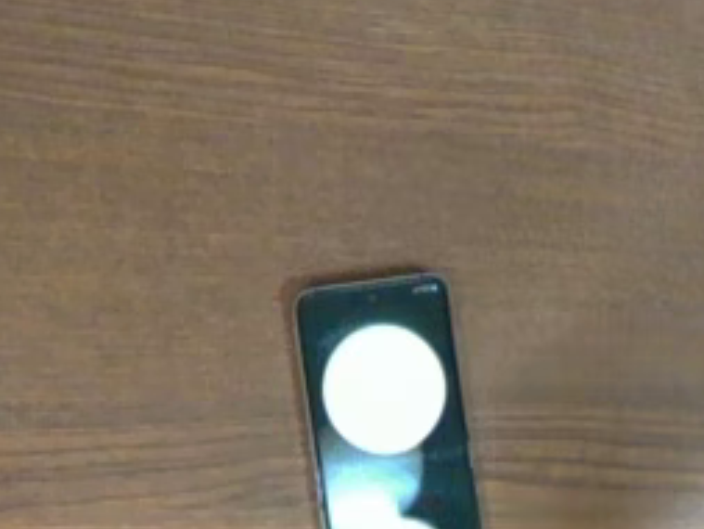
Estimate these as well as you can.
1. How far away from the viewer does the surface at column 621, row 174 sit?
Roughly 45.2 centimetres.
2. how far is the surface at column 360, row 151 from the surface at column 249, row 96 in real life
Roughly 5.6 centimetres.
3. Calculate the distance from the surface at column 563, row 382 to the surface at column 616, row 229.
Roughly 8.0 centimetres.
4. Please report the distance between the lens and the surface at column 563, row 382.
Roughly 43.0 centimetres.
